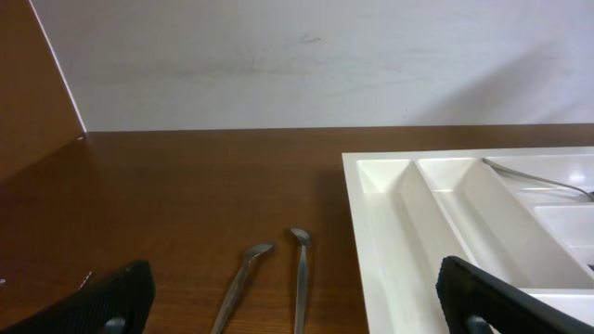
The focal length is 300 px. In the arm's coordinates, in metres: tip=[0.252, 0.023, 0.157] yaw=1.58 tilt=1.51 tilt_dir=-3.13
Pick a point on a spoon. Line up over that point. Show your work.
Spoon: at (261, 249)
Spot straight below the gripper: below the picture
Error right in the picture: about -0.050 m
Error up in the picture: about 0.181 m
Picture right, in the arm's axes = (cos(yaw), sin(yaw)) = (cos(1.58), sin(1.58)) = (-0.009, 1.000)
Picture up, in the arm's axes = (-sin(yaw), cos(yaw)) = (-1.000, -0.009)
Move = error right * picture right + error up * picture up = -0.050 * (-0.009, 1.000) + 0.181 * (-1.000, -0.009) = (-0.181, -0.052) m
Goal = tip + move = (0.252, 0.023) + (-0.181, -0.052) = (0.071, -0.029) m
Length of the move = sqrt((-0.181)^2 + (-0.052)^2) = 0.188 m
Lined up to begin with (within 0.02 m)? 0.188 >= 0.02, so no
